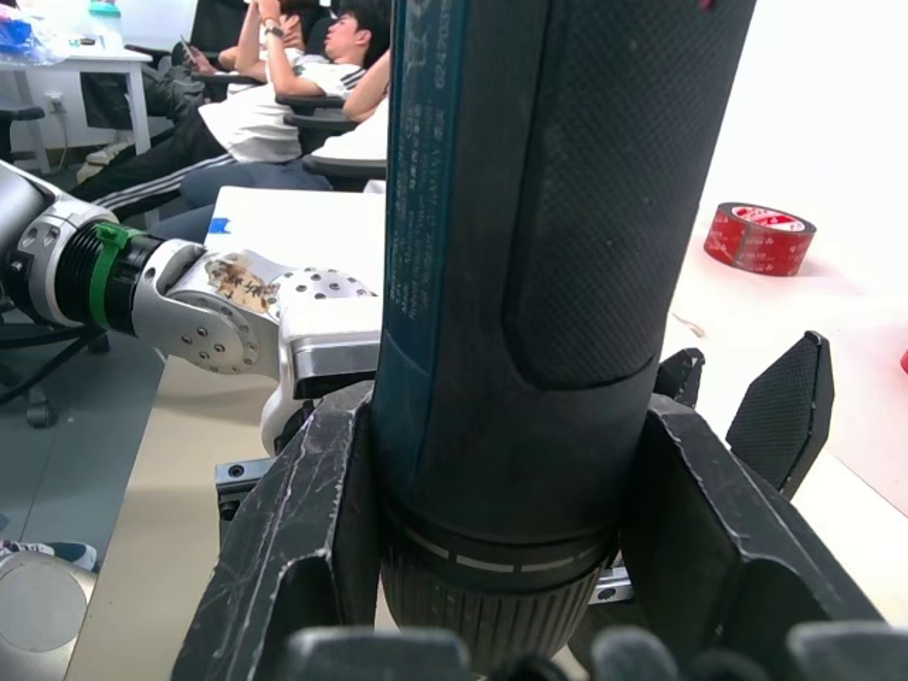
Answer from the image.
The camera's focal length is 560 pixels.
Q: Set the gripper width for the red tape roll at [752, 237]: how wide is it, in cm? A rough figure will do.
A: Approx. 10 centimetres.
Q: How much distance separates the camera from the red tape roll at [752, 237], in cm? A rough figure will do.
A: Approx. 60 centimetres.
